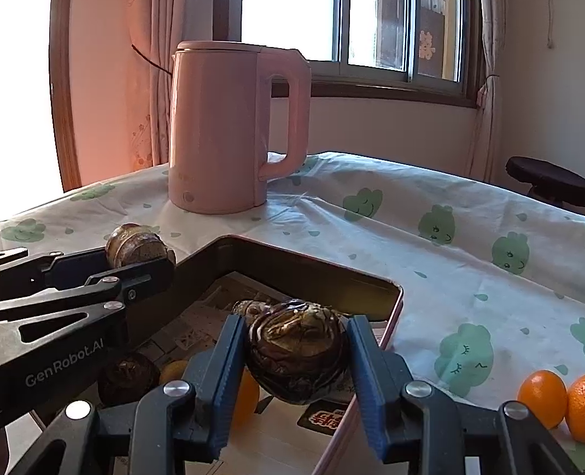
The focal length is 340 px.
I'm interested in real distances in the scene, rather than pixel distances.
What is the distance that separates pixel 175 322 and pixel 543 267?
1.177 ft

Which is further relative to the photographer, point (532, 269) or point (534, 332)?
point (532, 269)

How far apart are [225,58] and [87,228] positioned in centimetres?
25.9

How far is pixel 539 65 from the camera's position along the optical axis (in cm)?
163.0

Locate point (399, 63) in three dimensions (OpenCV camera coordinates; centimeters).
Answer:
(59.2, -96.3, 160.7)

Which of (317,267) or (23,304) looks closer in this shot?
(23,304)

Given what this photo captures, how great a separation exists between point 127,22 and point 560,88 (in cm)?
249.2

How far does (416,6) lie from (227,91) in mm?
1695

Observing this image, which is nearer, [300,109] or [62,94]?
[300,109]

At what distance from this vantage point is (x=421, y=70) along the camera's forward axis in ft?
5.596

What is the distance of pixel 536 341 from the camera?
0.211m

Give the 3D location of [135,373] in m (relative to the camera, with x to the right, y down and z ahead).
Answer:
(-0.088, 0.076, 0.162)

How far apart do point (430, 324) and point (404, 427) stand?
190mm

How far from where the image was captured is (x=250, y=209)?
436 mm

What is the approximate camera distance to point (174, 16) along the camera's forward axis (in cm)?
76.6

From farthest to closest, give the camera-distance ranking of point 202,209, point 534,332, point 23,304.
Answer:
point 202,209
point 534,332
point 23,304

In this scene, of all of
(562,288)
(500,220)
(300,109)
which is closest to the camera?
(562,288)

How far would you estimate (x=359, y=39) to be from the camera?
1.397 meters

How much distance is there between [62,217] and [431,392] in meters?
0.434

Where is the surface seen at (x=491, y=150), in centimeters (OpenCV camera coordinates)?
(135.8, -59.3, 194.5)

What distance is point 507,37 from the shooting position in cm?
172.0

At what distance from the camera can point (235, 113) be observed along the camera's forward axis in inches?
14.65

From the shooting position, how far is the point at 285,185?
47.6 cm
